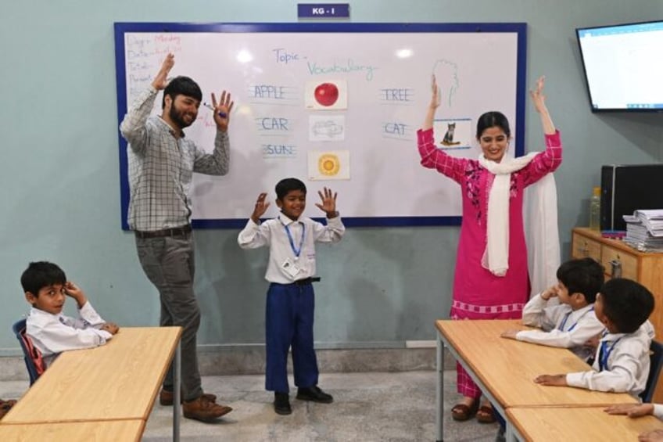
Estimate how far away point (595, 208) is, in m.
3.94
